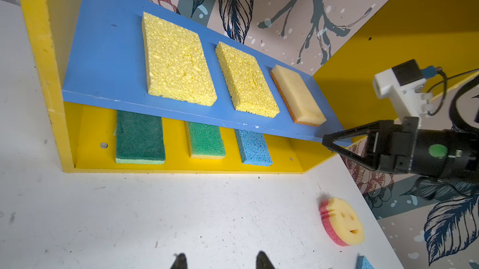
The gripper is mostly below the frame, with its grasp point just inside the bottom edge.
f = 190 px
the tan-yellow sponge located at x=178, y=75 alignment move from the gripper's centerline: 0.047m left, 0.066m up
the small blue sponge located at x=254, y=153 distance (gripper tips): 0.332m
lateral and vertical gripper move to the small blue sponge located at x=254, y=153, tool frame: 0.074m right, 0.099m down
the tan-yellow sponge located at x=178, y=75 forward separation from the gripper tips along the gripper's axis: 0.159m
